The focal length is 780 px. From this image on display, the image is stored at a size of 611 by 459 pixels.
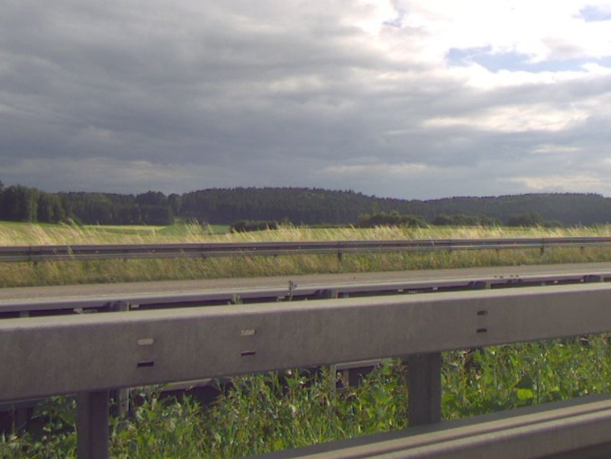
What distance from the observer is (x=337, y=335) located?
9.87m

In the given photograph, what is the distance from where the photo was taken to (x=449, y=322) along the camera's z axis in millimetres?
11079

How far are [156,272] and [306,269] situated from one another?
3717mm

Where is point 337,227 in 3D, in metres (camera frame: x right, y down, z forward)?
(0.86, -0.07, 22.47)

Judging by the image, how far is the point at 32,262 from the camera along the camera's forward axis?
1543cm

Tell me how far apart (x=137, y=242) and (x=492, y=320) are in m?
8.37

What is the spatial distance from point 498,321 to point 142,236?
33.2 ft

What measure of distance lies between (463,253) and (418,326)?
12.5 meters

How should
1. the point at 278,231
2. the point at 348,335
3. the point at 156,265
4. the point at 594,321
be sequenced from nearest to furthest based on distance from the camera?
the point at 594,321 → the point at 348,335 → the point at 156,265 → the point at 278,231

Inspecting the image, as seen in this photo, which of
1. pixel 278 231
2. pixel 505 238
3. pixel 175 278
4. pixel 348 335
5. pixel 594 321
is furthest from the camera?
pixel 505 238

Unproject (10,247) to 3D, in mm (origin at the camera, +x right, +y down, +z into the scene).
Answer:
(-5926, 344, 15153)

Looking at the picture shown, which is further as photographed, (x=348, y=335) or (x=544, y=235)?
(x=544, y=235)

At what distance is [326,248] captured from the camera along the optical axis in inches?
797

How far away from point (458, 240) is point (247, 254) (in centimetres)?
706

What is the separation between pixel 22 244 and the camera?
15.2 meters

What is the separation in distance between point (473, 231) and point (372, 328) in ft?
46.0

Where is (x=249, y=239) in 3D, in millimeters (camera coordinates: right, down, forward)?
(-1366, 226, 18527)

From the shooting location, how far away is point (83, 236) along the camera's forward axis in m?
16.3

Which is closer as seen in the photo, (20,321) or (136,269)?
(20,321)

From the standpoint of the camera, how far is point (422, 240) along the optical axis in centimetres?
2202

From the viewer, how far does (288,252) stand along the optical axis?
19.7m

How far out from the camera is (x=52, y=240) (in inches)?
615

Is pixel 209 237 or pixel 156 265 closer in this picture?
pixel 156 265
